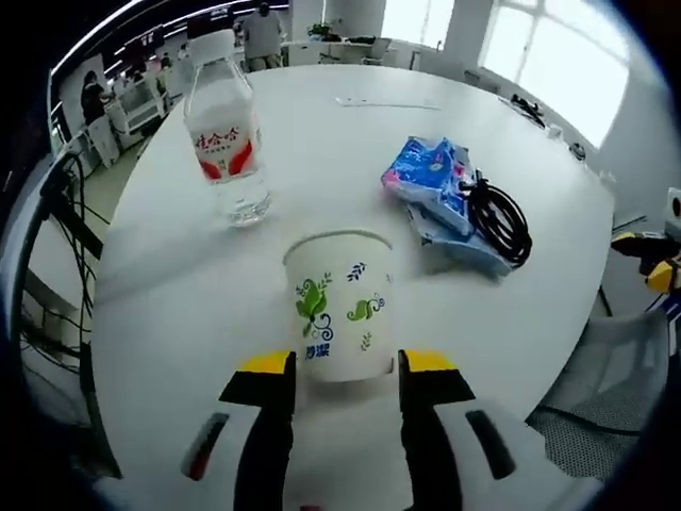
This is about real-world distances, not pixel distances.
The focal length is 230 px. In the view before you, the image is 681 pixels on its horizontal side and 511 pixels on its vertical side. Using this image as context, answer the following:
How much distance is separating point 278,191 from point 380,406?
0.233m

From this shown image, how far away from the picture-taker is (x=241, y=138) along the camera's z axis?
0.418 feet

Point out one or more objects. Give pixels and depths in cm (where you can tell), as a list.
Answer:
- flat blue-and-white packet (459,243): 17.6 cm
- white paper cup (337,303): 9.7 cm
- coiled black cable (498,218)
- clear water bottle (228,144)
- blue tissue pack (431,182)
- white table (319,128): 32.9 cm

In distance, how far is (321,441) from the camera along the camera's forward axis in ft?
0.385

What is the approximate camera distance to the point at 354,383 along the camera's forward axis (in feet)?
0.470

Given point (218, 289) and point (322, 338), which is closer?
point (322, 338)

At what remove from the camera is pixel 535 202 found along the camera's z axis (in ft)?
0.964

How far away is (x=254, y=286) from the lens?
177mm

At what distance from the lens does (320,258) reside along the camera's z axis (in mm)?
101

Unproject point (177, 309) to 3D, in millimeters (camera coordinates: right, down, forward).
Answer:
(-154, 50, 156)

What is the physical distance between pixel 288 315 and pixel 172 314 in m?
0.113

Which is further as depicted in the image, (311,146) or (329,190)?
(311,146)

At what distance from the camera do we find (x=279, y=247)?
0.200 m

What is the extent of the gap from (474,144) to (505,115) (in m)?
0.639

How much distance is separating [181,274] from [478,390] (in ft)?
0.950

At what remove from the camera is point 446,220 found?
0.651ft

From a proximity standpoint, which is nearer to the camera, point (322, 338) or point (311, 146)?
point (322, 338)

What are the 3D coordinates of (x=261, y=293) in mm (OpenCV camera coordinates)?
(-71, 33, 175)
